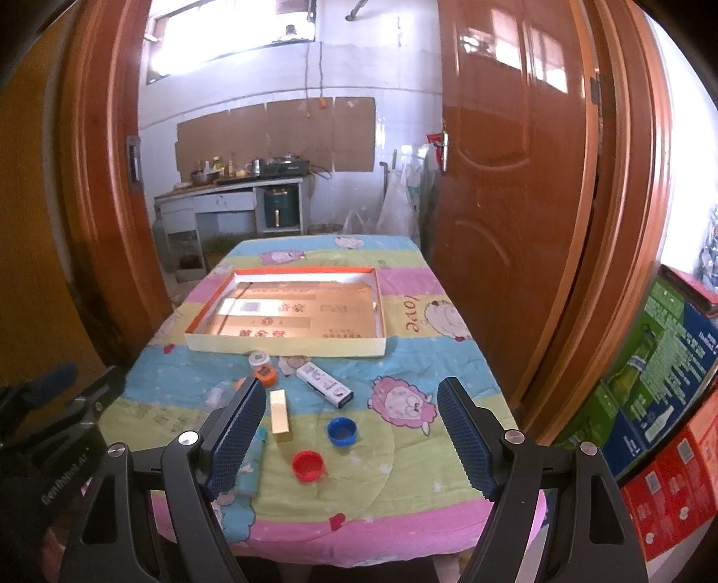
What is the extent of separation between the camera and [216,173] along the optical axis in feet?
5.601

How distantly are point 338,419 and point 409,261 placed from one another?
0.483 meters

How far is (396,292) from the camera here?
0.533 meters

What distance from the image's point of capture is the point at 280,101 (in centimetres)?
175.9

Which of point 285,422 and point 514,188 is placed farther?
point 514,188

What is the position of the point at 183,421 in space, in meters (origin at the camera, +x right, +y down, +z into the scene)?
(-0.203, 0.136, 0.266)

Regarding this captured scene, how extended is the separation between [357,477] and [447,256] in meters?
1.062

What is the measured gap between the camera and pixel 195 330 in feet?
1.292

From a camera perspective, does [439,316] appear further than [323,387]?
Yes

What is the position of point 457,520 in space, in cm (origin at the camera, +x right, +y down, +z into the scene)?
(9.3, 19.1, 18.1)

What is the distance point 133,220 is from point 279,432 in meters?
0.403

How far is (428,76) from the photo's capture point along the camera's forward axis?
5.416 ft

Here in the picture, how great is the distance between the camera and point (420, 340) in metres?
0.408

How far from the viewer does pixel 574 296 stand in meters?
0.469

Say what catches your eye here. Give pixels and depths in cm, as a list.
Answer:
- cartoon-sheep tablecloth (404, 314): 46.6 cm

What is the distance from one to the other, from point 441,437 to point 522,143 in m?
0.692

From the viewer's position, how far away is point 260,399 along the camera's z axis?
0.105m

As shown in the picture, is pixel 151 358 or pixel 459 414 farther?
pixel 151 358
